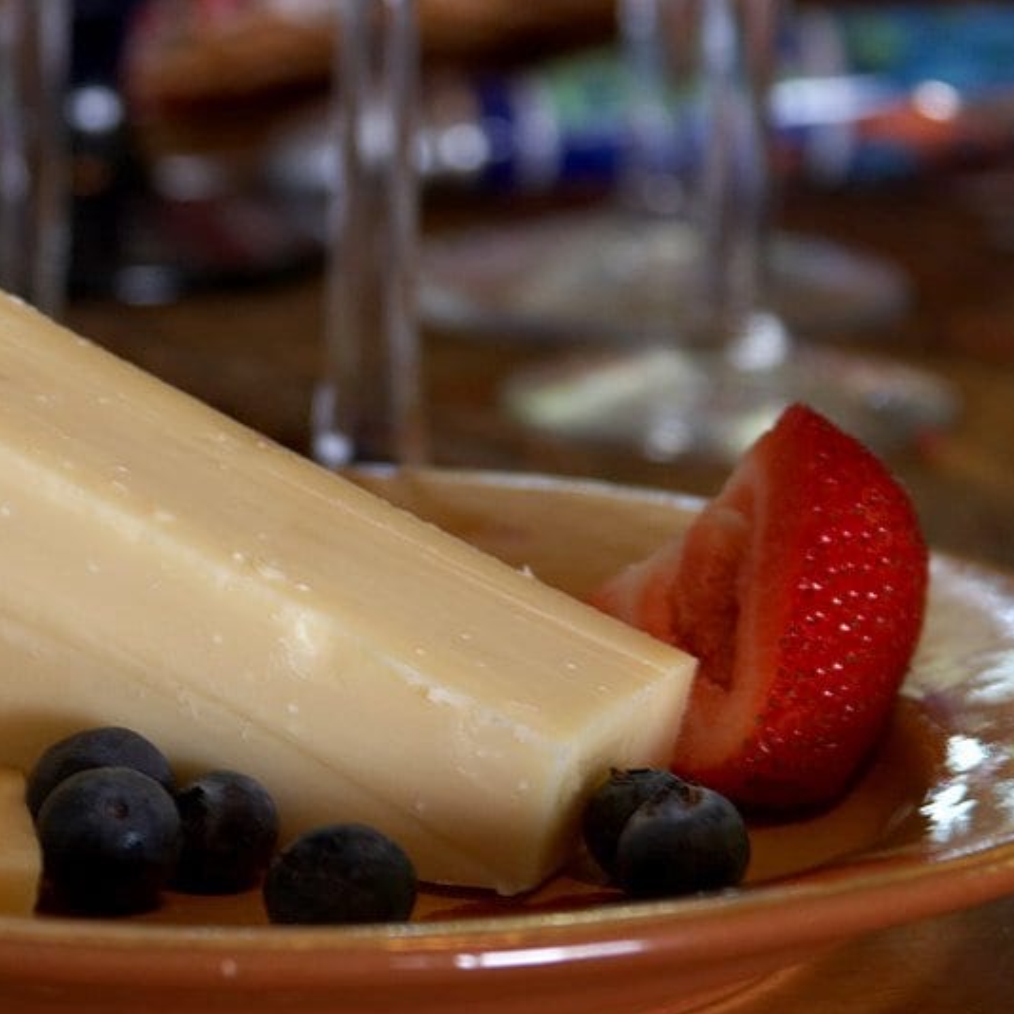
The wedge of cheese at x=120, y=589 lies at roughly 40 cm from the camera.
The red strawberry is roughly 3 cm across.
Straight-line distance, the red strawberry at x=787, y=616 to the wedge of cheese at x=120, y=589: 7 cm.
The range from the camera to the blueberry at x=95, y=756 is 39 cm.
